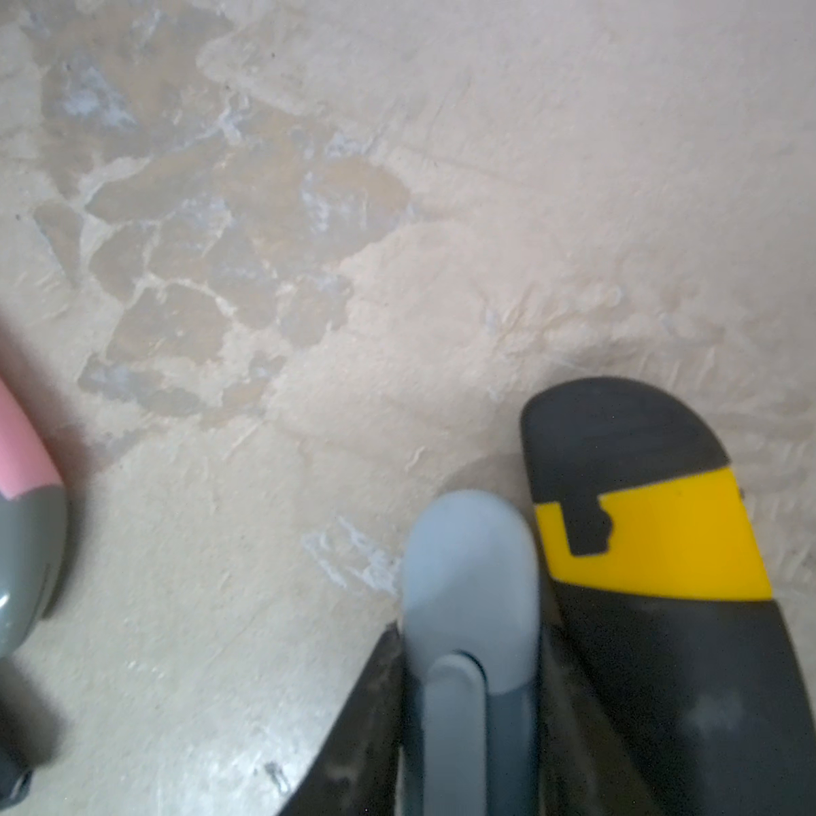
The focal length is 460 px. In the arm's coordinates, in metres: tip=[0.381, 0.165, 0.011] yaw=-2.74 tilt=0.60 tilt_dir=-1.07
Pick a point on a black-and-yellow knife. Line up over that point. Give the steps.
Black-and-yellow knife: pixel (651, 536)
Going straight down, the gripper lands at: (472, 665)
Offset right in the image ≈ 0.033 m
Offset up in the image ≈ 0.027 m
Image right, in the arm's axes = (cos(yaw), sin(yaw)) = (cos(-2.74), sin(-2.74)) = (-0.920, -0.391)
Image up, in the arm's axes = (-sin(yaw), cos(yaw)) = (0.391, -0.920)
Move = offset right × image right + offset up × image up = 0.033 × (-0.920, -0.391) + 0.027 × (0.391, -0.920) = (-0.020, -0.038) m
New position = tip + move = (0.381, 0.165) + (-0.020, -0.038) = (0.361, 0.127) m
Length of the move = √((-0.020)² + (-0.038)²) = 0.043 m
Lined up before moving (within 0.02 m)? 0.043 ≥ 0.02, so no
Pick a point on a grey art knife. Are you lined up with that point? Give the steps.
Grey art knife: pixel (467, 559)
Going straight down, the gripper lands at: (472, 665)
Offset right in the image ≈ 0.000 m
Offset up in the image ≈ 0.022 m
Image right, in the arm's axes = (cos(yaw), sin(yaw)) = (cos(-2.74), sin(-2.74)) = (-0.920, -0.391)
Image up, in the arm's axes = (-sin(yaw), cos(yaw)) = (0.391, -0.920)
Move = offset right × image right + offset up × image up = 0.000 × (-0.920, -0.391) + 0.022 × (0.391, -0.920) = (0.009, -0.020) m
New position = tip + move = (0.381, 0.165) + (0.009, -0.020) = (0.390, 0.145) m
Length of the move = √(0.009² + (-0.020)²) = 0.022 m
Lined up (within 0.02 m)? 0.022 ≥ 0.02, so no
